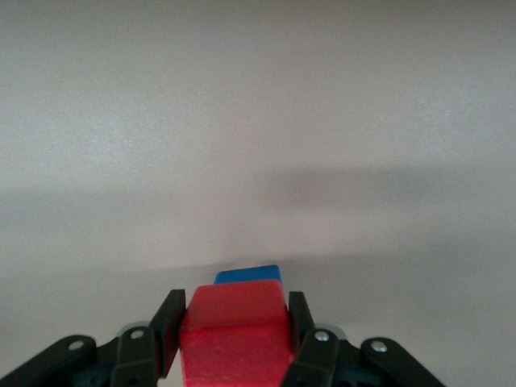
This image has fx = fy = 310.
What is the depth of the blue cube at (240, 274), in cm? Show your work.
True span ≈ 4.9 cm
Edges: (216, 275), (280, 274)
Apparent span = √((280 - 216)² + (275 - 274)²) = 64 px
Depth = focal length × true span / apparent span = 310 × 4.9 / 64 = 23.7 cm
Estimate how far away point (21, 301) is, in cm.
24.8
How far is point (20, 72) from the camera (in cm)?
22.7
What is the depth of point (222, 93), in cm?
22.8
